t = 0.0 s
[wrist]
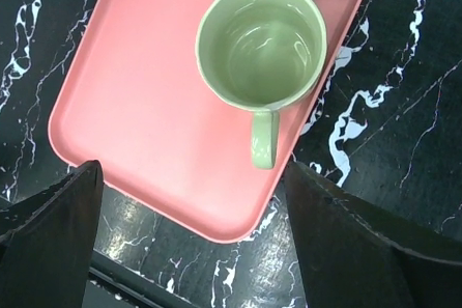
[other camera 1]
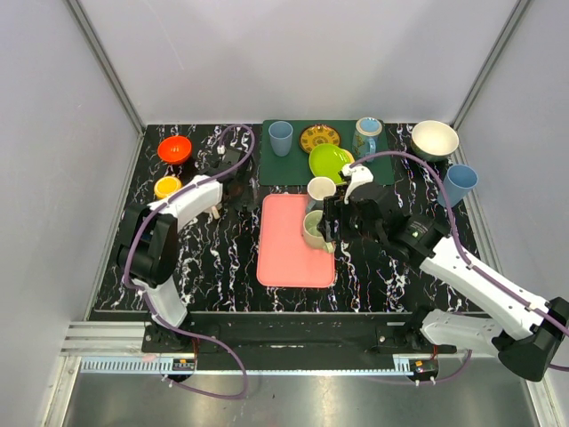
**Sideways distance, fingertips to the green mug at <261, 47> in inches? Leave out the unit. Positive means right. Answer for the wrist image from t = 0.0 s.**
2.2

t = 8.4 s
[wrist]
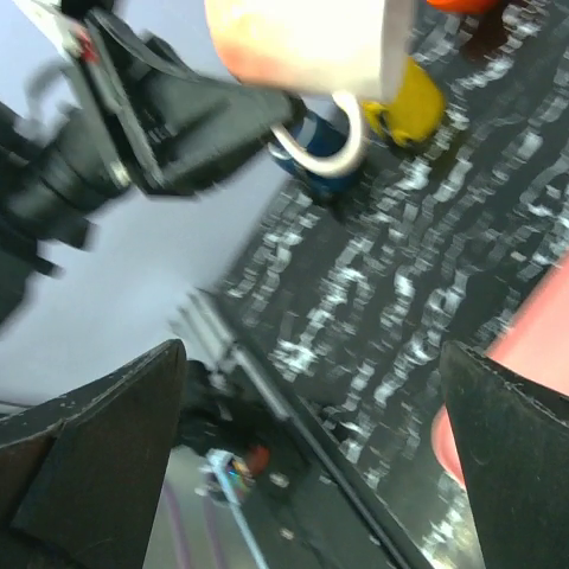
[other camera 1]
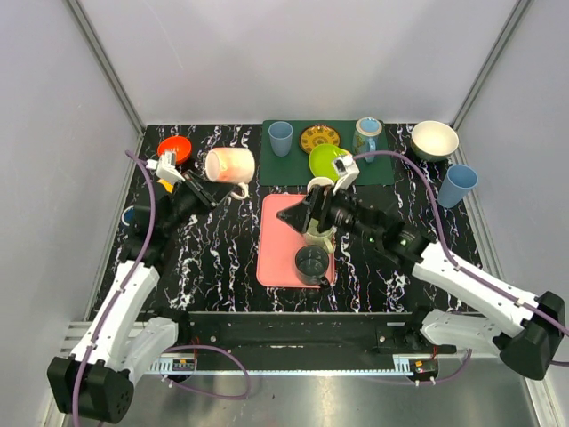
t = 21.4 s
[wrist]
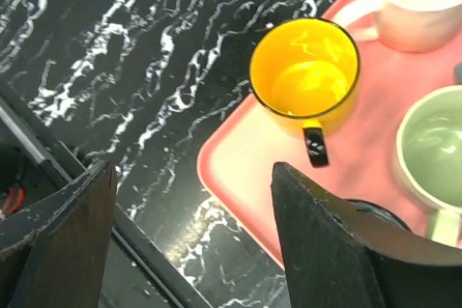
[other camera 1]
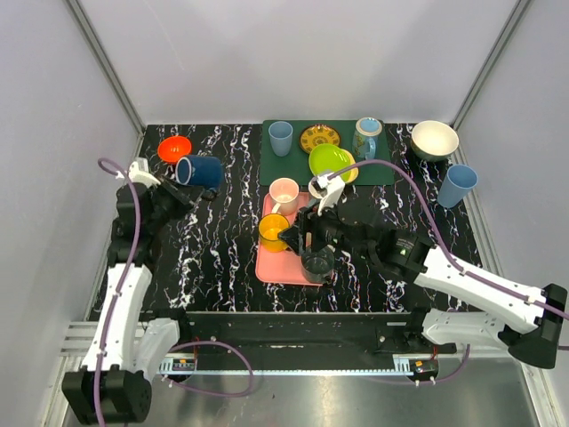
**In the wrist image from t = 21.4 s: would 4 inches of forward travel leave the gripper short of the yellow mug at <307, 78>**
Yes.

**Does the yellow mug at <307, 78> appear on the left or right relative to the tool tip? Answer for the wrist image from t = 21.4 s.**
right

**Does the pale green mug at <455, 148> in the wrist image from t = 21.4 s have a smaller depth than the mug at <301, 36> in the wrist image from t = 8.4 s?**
No.

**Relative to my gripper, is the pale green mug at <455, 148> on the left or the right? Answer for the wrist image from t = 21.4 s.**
right

